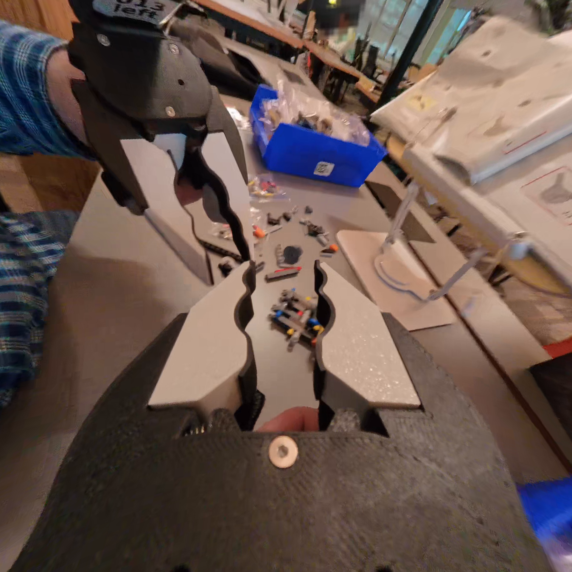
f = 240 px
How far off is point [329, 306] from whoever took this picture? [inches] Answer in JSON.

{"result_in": 4}

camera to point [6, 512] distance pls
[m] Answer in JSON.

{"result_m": 0.15}

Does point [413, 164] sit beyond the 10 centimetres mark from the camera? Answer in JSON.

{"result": true}

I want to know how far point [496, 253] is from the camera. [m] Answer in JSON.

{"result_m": 0.27}

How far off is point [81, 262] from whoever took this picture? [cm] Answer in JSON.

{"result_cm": 27}

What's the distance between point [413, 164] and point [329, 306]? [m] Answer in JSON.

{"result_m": 0.34}

